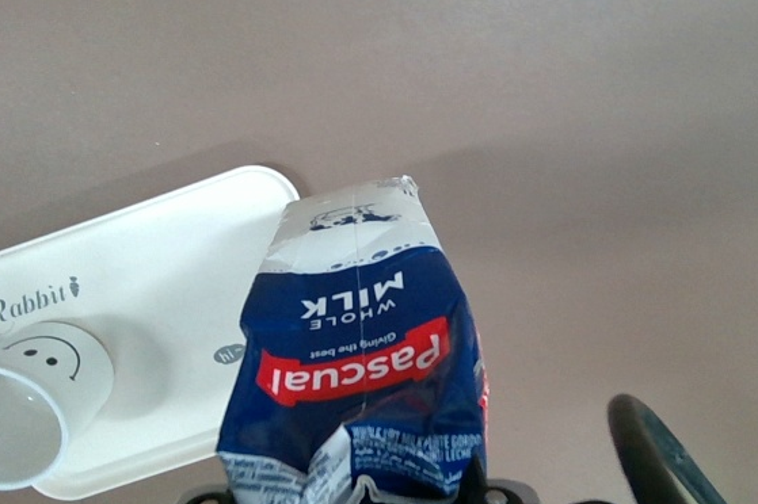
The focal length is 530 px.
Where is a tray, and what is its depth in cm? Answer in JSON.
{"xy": [140, 260], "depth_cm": 40.1}
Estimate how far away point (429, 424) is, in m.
0.113
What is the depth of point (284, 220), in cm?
20.5
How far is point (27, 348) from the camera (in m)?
0.362
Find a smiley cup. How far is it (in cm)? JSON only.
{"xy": [23, 408], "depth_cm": 40.8}
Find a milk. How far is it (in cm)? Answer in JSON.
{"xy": [357, 342], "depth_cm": 13.4}
